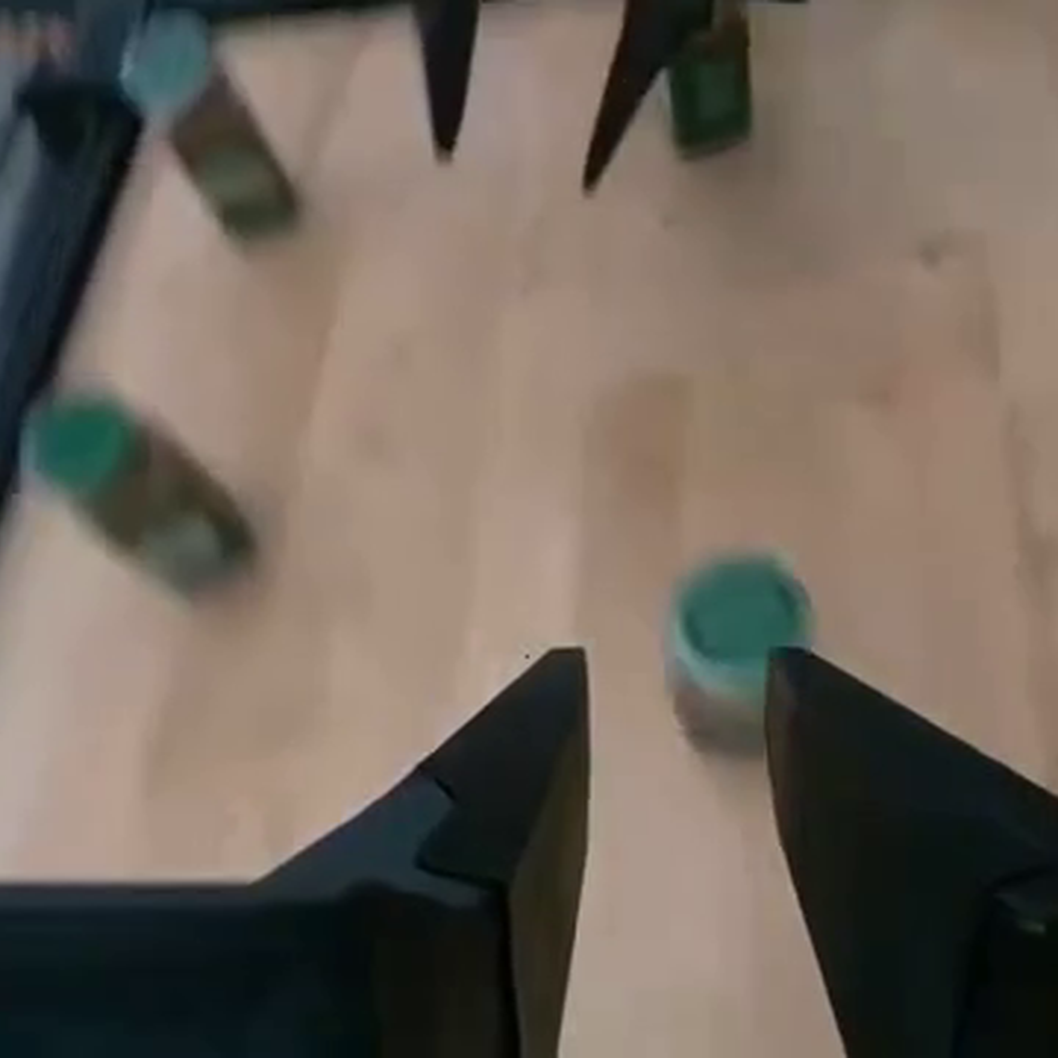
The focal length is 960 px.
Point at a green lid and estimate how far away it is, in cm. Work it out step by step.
Location: (83, 430)
Endpoints: (44, 479), (118, 404)
Size in pixels = √((118 − 44)² + (479 − 404)²) = 105 px
Real size ≈ 3.9 cm
Depth = focal length × real size / size in pixels = 960 × 3.9 / 105 = 35.7 cm
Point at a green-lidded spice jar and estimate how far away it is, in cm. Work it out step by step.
Location: (174, 77)
Endpoints: (173, 145), (245, 106)
Size in pixels = √((245 − 173)² + (145 − 106)²) = 82 px
Real size ≈ 4.1 cm
Depth = focal length × real size / size in pixels = 960 × 4.1 / 82 = 48.0 cm
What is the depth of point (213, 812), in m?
0.401
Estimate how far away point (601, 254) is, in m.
0.491
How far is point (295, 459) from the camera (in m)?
0.470
